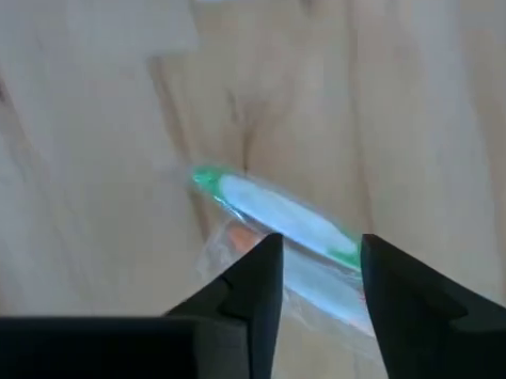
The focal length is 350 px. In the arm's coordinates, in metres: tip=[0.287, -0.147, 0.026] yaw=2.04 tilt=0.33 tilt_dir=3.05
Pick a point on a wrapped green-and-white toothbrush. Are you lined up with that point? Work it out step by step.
Wrapped green-and-white toothbrush: at (272, 212)
Spot straight below the gripper: (300, 227)
Offset right in the image ≈ -0.012 m
Offset up in the image ≈ 0.006 m
Image right, in the arm's axes = (cos(yaw), sin(yaw)) = (cos(2.04), sin(2.04)) = (-0.452, 0.892)
Image up, in the arm's axes = (-sin(yaw), cos(yaw)) = (-0.892, -0.452)
Move = offset right * image right + offset up * image up = -0.012 * (-0.452, 0.892) + 0.006 * (-0.892, -0.452) = (0.000, -0.013) m
Goal = tip + move = (0.287, -0.147) + (0.000, -0.013) = (0.287, -0.160) m
Distance to move = sqrt(0.000^2 + (-0.013)^2) = 0.013 m
Lined up (within 0.02 m)? 0.013 < 0.02, so yes
